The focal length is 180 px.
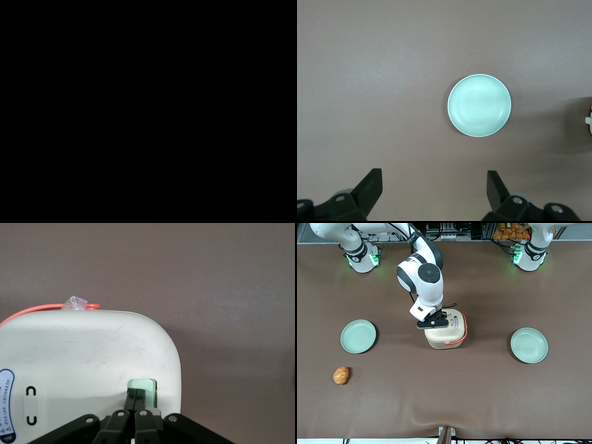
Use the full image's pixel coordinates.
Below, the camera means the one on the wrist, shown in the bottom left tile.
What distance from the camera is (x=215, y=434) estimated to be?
0.288 feet

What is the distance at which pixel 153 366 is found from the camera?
0.505 feet

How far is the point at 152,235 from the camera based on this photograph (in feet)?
1.061

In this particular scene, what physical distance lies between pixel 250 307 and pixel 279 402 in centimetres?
20.4

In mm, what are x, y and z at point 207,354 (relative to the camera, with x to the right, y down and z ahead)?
(114, 41, 345)

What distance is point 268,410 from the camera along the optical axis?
0.360 m

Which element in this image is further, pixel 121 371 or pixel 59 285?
pixel 59 285

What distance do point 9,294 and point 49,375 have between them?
10.35 inches

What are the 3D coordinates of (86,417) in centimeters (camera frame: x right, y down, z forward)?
(-3.7, 4.9, 10.3)

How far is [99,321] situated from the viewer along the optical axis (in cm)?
15.2

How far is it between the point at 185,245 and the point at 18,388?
32.9 cm

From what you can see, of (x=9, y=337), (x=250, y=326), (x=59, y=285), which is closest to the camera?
(x=9, y=337)

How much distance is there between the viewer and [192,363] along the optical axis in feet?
1.130

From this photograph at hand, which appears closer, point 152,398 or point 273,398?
point 152,398

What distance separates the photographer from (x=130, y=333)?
15.3 centimetres

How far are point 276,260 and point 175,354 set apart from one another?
32.4 cm

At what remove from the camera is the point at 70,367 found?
14.8 centimetres
